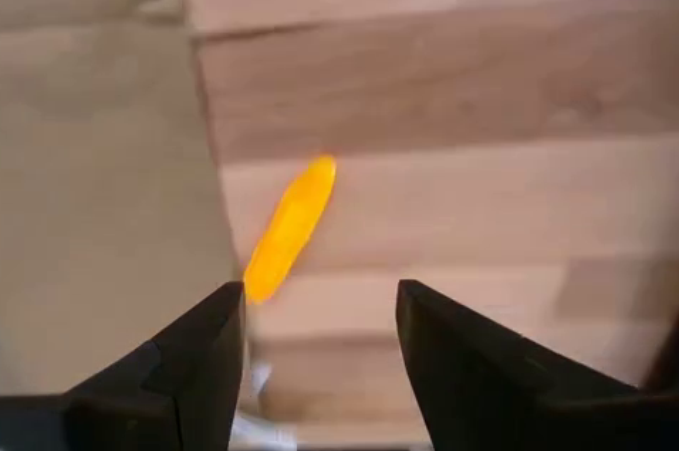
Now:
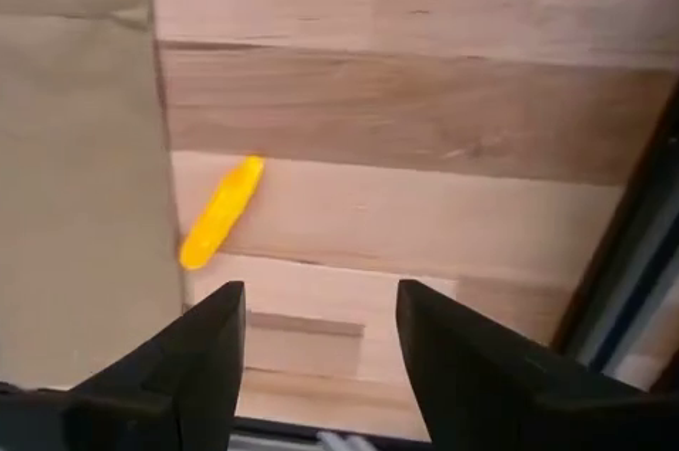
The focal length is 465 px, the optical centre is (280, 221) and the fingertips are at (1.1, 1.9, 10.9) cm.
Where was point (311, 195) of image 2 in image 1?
[394, 194]
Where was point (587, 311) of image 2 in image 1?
out of view
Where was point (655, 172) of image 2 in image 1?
out of view
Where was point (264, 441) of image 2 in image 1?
out of view
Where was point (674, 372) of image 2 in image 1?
out of view
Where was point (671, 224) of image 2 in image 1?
out of view
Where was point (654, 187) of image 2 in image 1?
out of view
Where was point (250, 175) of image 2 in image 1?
[320, 182]
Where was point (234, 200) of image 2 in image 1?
[303, 214]
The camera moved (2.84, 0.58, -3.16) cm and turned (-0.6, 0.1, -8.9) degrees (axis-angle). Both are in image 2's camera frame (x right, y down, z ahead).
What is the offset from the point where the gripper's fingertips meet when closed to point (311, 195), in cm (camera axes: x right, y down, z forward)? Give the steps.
Same point in image 1: (394, 194)
Lens distortion: small
With the camera's turn undone = (394, 194) rotated by (0.6, -0.1, 8.9) degrees = (396, 207)
Parallax in x = 396 - 311 = 85 px
Pixels from centre = 396 - 280 = 116 px
Depth = (focal length · move right - pixels from centre · move ahead) / parallax = (465 · 2.84 - 116 · (-3.16)) / 85 = (1320.6 - (-366.56)) / 85 = 1687.16 / 85 = 19.8 cm
Right of the camera = (x - centre x) · depth / focal length = (311 - 280) · 19.8 / 465 = 1.3 cm
Down from the camera = (y - centre y) · depth / focal length = (195 - 221) · 19.8 / 465 = -1.1 cm
From the fingertips = (right, down, depth) - fingertips = (1.3, -1.1, 19.8) - (1.1, 1.9, 10.9) = (0.2, -3.0, 8.9) cm
If I closed now, would that point be between the fingertips? no
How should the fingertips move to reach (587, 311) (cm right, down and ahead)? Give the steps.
Same point in image 1: out of view, so can't triangulate
Depth ≈ 20.2 cm
Right of the camera ≈ 13.5 cm
Down from the camera ≈ 4.0 cm
From the fingertips = (right, down, depth) - fingertips = (13.5, 4.0, 20.2) - (1.1, 1.9, 10.9) = (12.4, 2.1, 9.3) cm
If I closed now, would that point be between the fingertips? no
